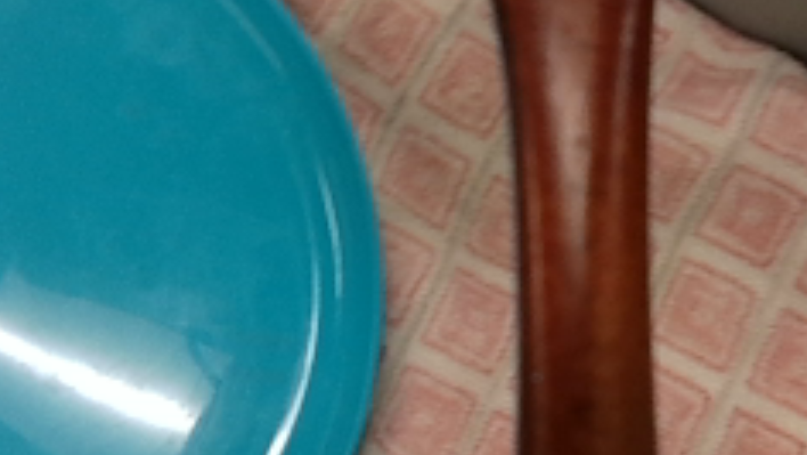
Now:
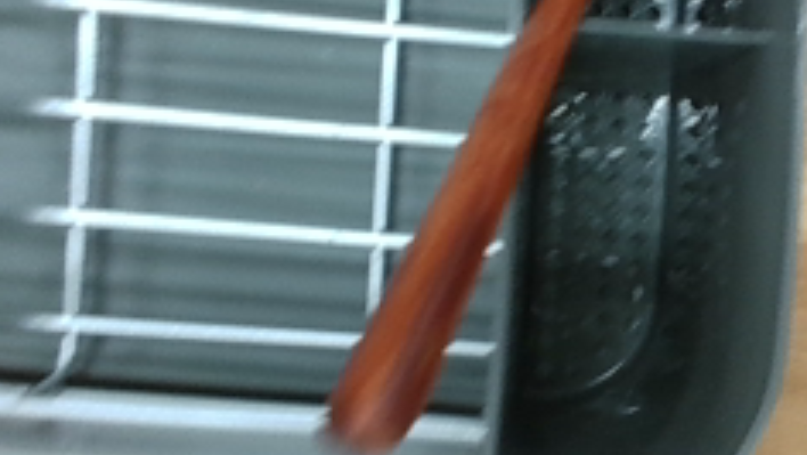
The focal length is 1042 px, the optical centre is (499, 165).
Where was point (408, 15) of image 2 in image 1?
out of view
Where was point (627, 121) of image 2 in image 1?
out of view
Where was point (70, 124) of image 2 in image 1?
out of view
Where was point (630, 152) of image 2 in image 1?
out of view
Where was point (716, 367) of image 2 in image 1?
out of view
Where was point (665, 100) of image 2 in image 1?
out of view
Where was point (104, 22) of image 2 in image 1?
out of view
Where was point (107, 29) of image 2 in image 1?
out of view
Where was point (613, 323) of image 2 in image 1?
out of view
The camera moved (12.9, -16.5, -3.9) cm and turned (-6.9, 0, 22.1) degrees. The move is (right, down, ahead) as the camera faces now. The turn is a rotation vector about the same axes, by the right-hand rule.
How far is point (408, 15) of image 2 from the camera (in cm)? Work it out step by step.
Same point in image 1: out of view, so can't triangulate
Depth by eye ≈ 30.8 cm
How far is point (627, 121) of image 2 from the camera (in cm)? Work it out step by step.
Same point in image 1: out of view, so can't triangulate
Depth by eye ≈ 29.8 cm
